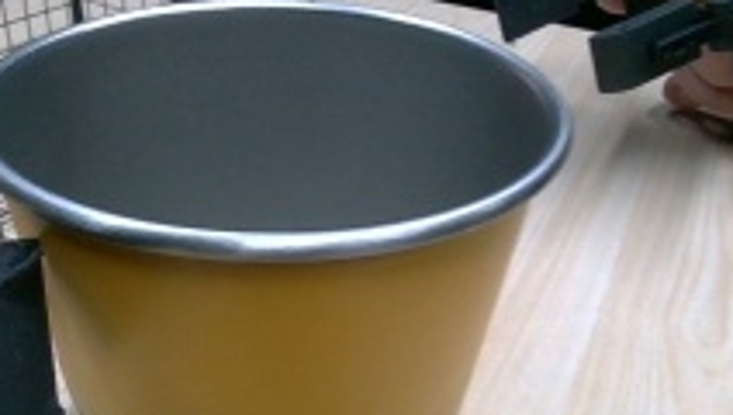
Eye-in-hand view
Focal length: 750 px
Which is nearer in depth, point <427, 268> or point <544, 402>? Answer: point <427, 268>
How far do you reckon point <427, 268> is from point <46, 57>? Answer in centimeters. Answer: 7.6
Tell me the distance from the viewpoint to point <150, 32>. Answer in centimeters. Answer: 13.9
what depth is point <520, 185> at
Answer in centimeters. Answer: 8.8
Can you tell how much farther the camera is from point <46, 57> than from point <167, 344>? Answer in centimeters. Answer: 3.4
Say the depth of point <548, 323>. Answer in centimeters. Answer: 24.6
